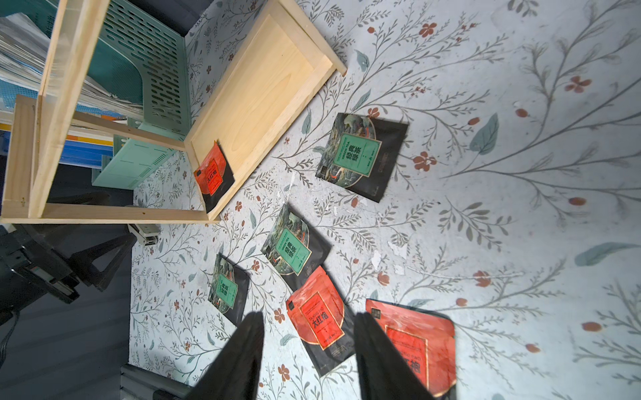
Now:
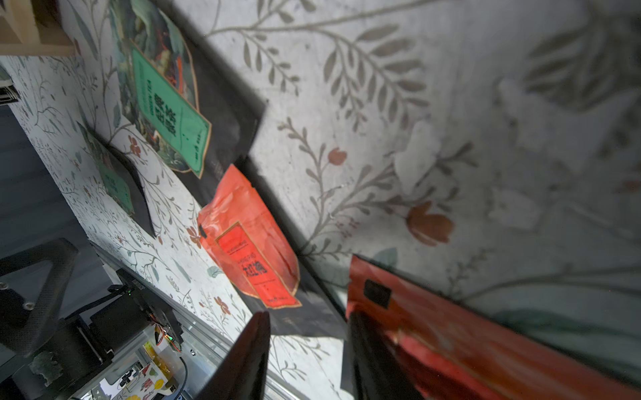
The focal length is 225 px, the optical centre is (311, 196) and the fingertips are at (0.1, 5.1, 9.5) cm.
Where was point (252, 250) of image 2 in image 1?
[322, 305]
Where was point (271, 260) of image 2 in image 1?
[331, 309]
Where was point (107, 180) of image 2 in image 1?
[221, 287]
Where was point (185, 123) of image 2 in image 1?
[299, 252]
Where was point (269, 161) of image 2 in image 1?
[332, 265]
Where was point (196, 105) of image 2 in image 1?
[306, 245]
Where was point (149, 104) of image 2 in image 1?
[283, 246]
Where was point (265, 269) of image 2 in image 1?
[327, 316]
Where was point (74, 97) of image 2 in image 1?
[221, 242]
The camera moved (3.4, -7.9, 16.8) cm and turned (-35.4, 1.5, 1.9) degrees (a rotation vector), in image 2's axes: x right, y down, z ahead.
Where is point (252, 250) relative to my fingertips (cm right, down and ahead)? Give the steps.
Match in image 1: (322, 305)
Lens distortion: small, but non-square pixels can throw off triangulation
Estimated depth ~ 11.2 cm
Right of the camera ~ -2.9 cm
Down from the camera ~ 2.5 cm
Offset = (right, down, depth) - fingertips = (-2.9, 2.5, 11.2) - (0.1, 5.1, 9.5) = (-3.0, -2.6, 1.7) cm
Between the fingers? no
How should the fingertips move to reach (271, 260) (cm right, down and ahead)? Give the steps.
Match in image 1: (331, 309)
Lens distortion: small, but non-square pixels can throw off triangulation
Estimated depth ~ 10.6 cm
Right of the camera ~ -1.9 cm
Down from the camera ~ 2.8 cm
Offset = (right, down, depth) - fingertips = (-1.9, 2.8, 10.6) - (0.1, 5.1, 9.5) = (-2.0, -2.3, 1.1) cm
Between the fingers? no
